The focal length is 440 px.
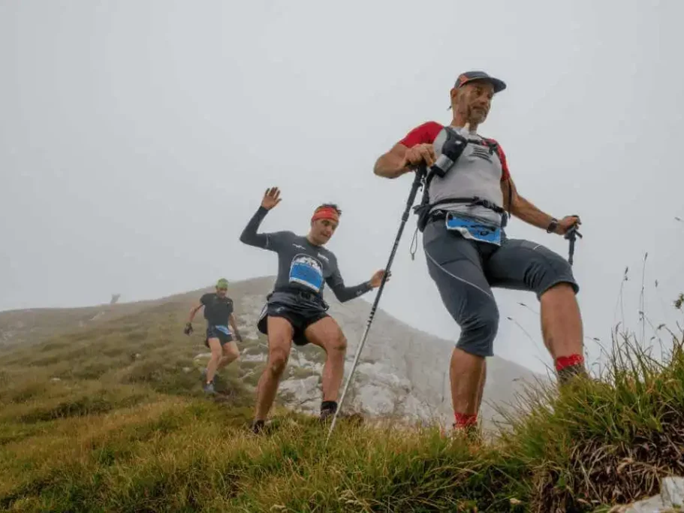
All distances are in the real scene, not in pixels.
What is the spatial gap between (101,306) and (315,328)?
55500 mm

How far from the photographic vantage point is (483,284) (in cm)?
347

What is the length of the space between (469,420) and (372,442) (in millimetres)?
766

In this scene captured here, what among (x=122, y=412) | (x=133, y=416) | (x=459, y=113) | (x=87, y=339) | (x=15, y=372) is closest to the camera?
(x=459, y=113)

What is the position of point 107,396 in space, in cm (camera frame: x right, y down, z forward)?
(-652, 392, 1241)

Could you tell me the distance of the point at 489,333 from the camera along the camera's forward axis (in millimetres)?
3310

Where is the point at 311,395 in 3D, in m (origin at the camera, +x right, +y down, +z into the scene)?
(-1.33, 6.22, 19.64)

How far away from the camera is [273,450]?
3.98 m

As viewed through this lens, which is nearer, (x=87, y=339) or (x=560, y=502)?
(x=560, y=502)

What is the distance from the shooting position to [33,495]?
17.1 feet

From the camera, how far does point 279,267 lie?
7.15 meters

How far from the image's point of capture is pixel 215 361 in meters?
14.6

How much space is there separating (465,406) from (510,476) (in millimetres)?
827

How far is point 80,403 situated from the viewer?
11434 millimetres

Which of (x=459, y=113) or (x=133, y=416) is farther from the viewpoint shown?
(x=133, y=416)

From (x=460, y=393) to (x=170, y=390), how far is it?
14.4m

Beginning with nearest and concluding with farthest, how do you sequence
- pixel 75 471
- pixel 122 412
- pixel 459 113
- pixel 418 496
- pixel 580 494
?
1. pixel 580 494
2. pixel 418 496
3. pixel 459 113
4. pixel 75 471
5. pixel 122 412

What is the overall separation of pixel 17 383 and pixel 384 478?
16954 millimetres

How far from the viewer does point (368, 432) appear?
3639 mm

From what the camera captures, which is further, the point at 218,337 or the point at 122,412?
the point at 218,337

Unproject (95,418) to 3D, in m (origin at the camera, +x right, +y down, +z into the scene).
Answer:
(-5.19, 3.42, 9.40)

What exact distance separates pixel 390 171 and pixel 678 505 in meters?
3.27

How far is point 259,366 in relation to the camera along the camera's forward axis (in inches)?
820
